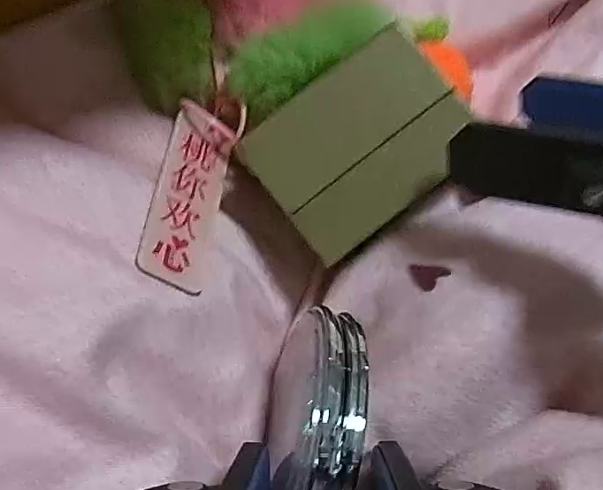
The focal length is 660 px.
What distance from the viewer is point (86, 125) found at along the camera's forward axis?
7.37 inches

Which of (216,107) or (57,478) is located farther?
(216,107)

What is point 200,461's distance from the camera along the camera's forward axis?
167 mm

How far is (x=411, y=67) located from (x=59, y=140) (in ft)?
0.33

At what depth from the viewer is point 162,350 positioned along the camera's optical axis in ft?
0.55

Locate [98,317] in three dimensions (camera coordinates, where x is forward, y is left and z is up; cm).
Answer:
(16.1, 5.2, -1.8)

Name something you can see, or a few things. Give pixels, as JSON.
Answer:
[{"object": "upright clear disc", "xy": [324, 421]}]

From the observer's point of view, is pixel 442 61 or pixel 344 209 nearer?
pixel 344 209

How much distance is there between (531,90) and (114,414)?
0.514 feet

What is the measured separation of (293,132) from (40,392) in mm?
98

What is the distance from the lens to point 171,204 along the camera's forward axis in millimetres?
187

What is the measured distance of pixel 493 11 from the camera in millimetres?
262

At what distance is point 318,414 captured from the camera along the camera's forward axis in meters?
0.13

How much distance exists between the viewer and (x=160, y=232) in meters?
0.18

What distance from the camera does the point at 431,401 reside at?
0.512ft

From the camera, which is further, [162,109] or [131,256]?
[162,109]

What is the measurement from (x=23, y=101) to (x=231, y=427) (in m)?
0.11

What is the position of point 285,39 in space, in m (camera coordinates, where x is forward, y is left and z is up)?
(0.186, 0.005, 0.060)
